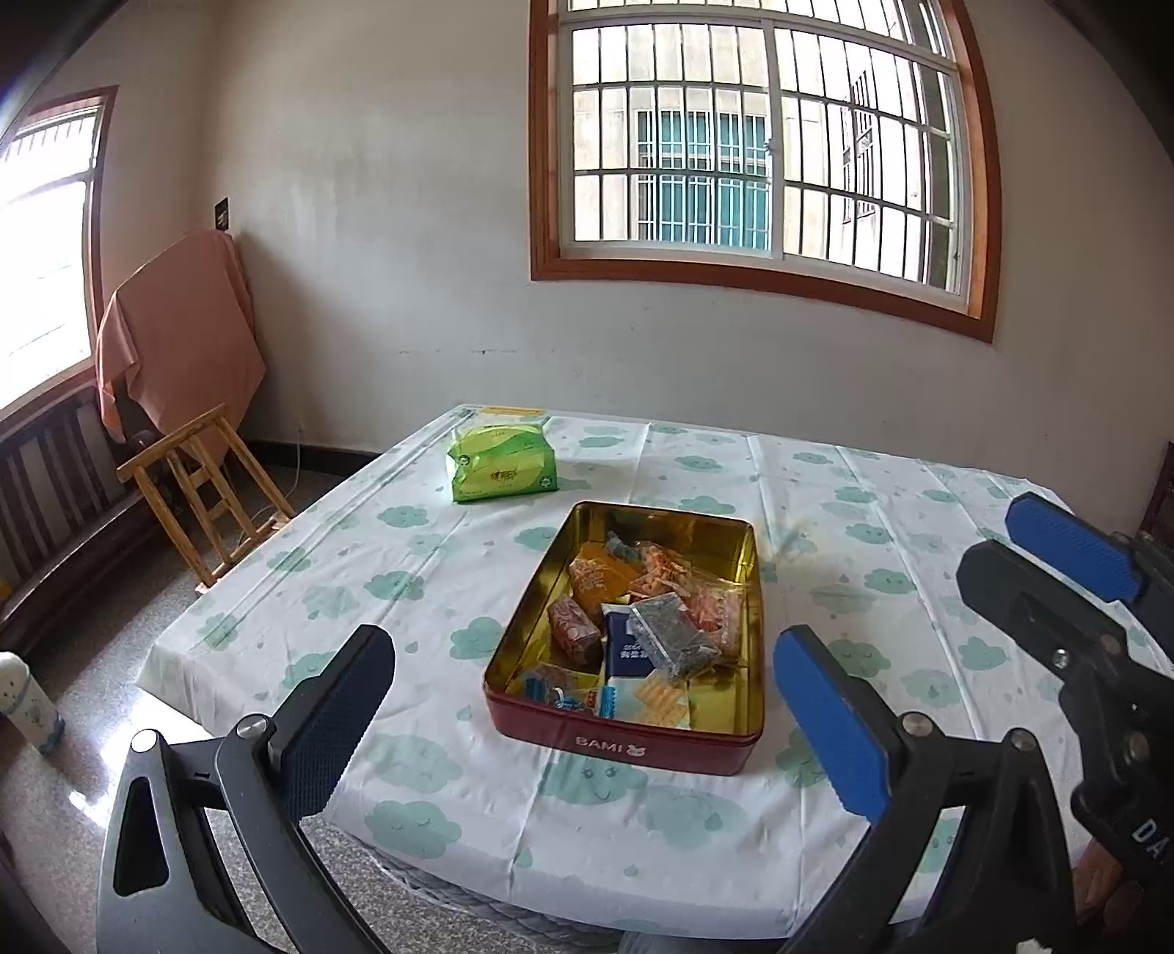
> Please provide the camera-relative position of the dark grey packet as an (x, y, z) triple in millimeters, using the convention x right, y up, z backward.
59, -92, -290
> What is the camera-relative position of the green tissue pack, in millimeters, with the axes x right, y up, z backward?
-98, 41, -543
